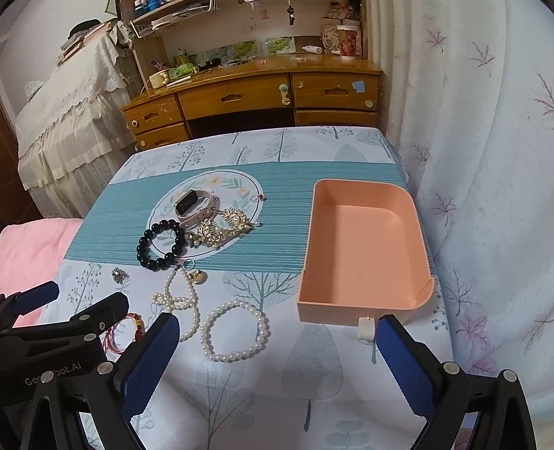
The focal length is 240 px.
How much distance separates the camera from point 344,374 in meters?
0.194

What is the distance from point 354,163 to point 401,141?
0.343 metres

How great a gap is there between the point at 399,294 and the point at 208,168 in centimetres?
40.6

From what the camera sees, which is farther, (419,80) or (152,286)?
(419,80)

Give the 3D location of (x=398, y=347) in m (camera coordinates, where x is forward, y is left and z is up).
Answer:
(0.079, -0.050, -0.049)

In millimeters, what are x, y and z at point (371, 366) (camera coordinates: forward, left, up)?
(194, -94, -137)

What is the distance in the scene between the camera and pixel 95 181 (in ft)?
3.889

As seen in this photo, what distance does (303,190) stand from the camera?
0.378m

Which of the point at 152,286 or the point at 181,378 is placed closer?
the point at 181,378

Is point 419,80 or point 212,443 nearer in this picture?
point 212,443

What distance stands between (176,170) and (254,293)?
0.353 meters

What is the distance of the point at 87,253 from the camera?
1.188 ft

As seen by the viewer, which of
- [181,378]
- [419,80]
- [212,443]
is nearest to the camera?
[212,443]

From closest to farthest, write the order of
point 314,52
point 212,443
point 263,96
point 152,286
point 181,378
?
1. point 212,443
2. point 181,378
3. point 152,286
4. point 263,96
5. point 314,52

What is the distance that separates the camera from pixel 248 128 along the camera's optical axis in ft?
3.318

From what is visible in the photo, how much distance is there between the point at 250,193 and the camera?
15.38 inches

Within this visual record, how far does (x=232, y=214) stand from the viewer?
1.167 feet

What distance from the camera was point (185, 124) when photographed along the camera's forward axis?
102.2 cm

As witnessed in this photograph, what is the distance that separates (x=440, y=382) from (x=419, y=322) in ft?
0.649

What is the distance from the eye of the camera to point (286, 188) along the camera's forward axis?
0.387 meters

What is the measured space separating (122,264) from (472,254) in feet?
1.873

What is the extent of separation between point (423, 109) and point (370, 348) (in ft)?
1.987

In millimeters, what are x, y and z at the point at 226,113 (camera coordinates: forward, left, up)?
(964, 220, 495)
